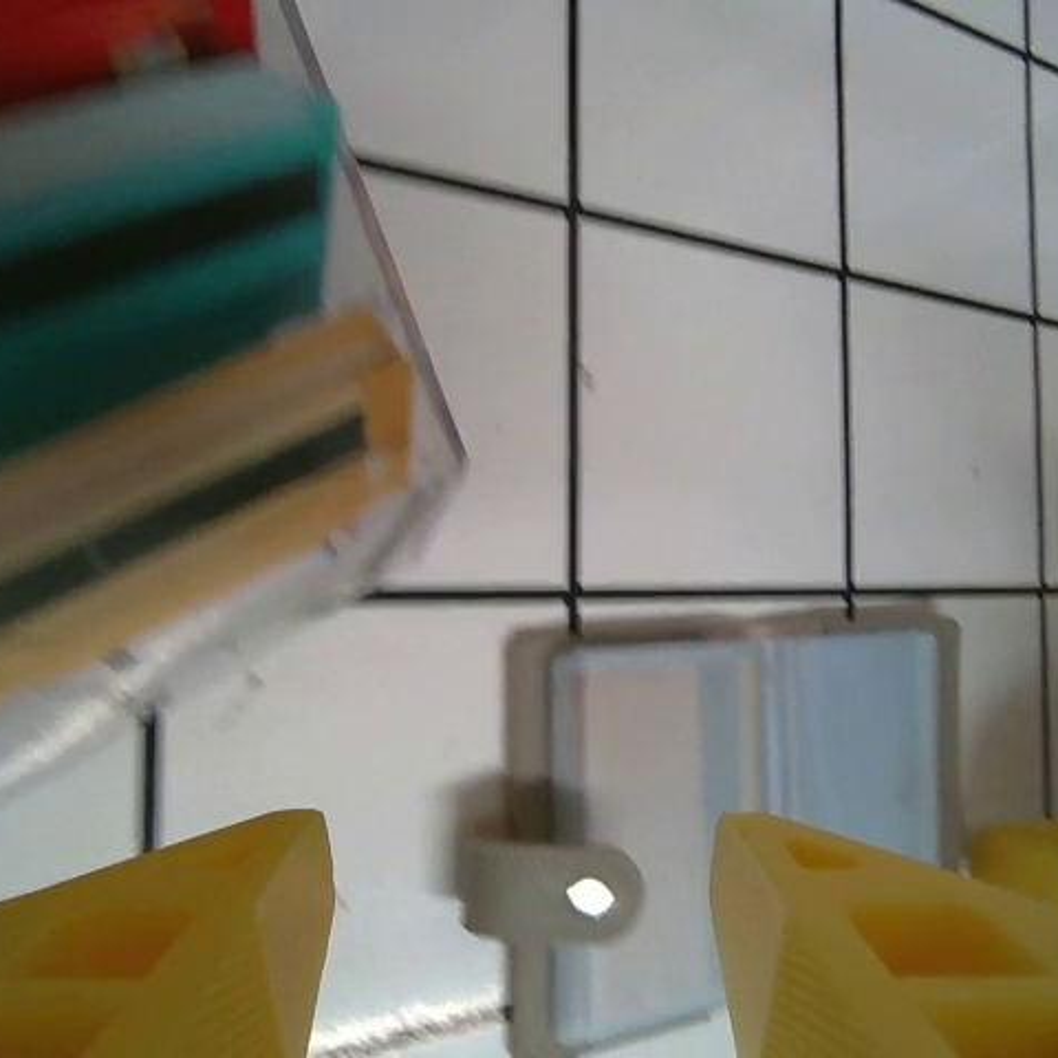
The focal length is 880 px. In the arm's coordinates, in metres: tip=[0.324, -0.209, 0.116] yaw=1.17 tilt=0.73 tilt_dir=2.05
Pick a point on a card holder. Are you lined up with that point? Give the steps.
Card holder: at (735, 730)
Going straight down, the gripper lands at: (273, 727)
Offset right in the picture ≈ 0.121 m
Offset up in the picture ≈ -0.008 m
Picture right, in the arm's axes = (cos(yaw), sin(yaw)) = (cos(1.17), sin(1.17)) = (0.390, 0.921)
Picture up, in the arm's axes = (-sin(yaw), cos(yaw)) = (-0.921, 0.390)
Move = offset right × picture right + offset up × picture up = 0.121 × (0.390, 0.921) + (-0.008) × (-0.921, 0.390) = (0.055, 0.108) m
Goal = tip + move = (0.324, -0.209) + (0.055, 0.108) = (0.379, -0.101) m
Distance to move = √(0.055² + 0.108²) = 0.121 m
Lined up (within 0.02 m)? 0.121 ≥ 0.02, so no
